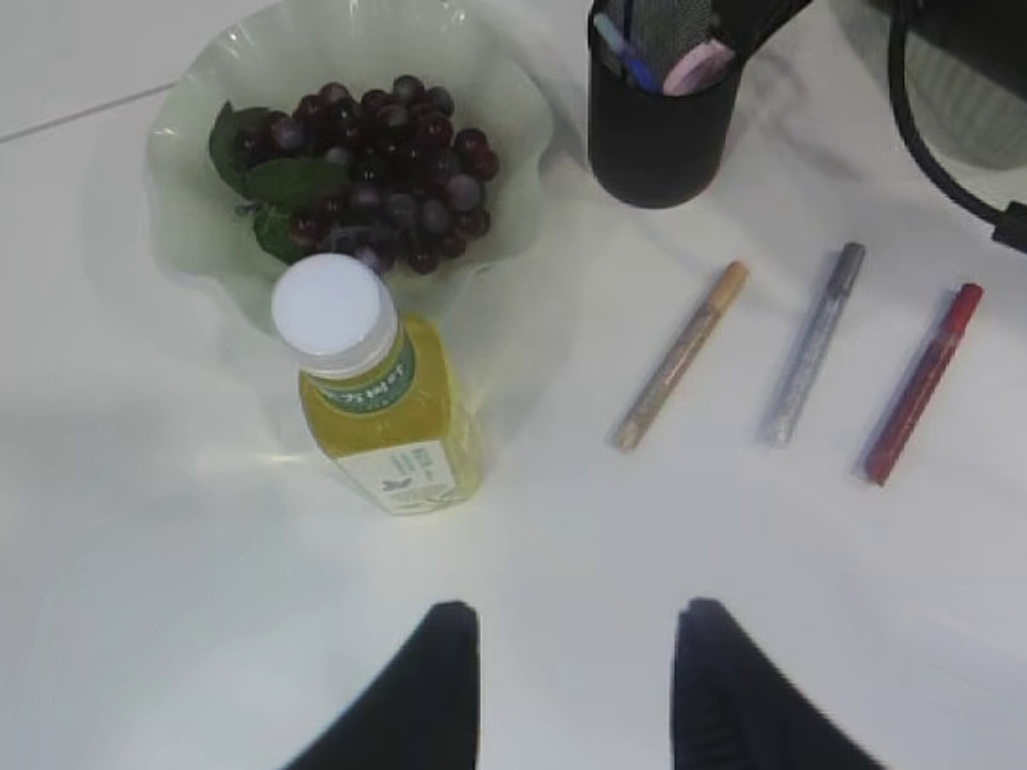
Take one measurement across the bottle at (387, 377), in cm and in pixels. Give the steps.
Real span ≈ 6.1 cm
Edge pixels: (303, 412), (445, 355)
Span in the image = √((445 - 303)² + (412 - 355)²) = 153 px
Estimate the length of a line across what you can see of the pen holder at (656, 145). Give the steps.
Real span ≈ 7.6 cm
Edge pixels: (590, 95), (727, 129)
Span in the image = √((727 - 590)² + (129 - 95)²) = 141 px
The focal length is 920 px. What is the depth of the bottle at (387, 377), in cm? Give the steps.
Depth = focal length × real span / span in the image = 920 × 6.1 / 153 = 36.7 cm
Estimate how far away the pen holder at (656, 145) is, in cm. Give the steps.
Depth = focal length × real span / span in the image = 920 × 7.6 / 141 = 49.6 cm
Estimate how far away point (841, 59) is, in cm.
57.9
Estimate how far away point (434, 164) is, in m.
0.496
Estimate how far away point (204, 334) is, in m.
0.530
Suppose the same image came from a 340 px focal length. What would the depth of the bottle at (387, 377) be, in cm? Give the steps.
Depth = focal length × real span / span in the image = 340 × 6.1 / 153 = 13.6 cm
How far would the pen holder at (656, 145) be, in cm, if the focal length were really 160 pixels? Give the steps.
Depth = focal length × real span / span in the image = 160 × 7.6 / 141 = 8.6 cm
